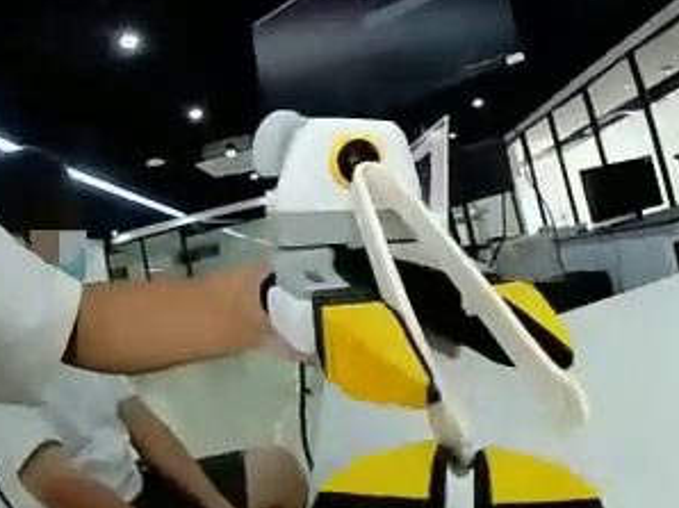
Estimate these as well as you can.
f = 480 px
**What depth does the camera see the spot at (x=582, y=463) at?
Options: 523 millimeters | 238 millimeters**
238 millimeters

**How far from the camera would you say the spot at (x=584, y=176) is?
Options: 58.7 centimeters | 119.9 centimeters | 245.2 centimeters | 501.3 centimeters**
245.2 centimeters

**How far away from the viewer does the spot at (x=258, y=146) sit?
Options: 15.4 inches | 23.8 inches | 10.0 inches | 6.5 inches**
10.0 inches

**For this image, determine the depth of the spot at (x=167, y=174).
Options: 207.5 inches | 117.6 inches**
207.5 inches

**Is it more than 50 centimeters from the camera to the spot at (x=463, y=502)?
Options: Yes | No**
No

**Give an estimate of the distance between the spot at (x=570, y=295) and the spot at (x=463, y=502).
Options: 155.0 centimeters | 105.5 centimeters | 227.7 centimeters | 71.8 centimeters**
227.7 centimeters

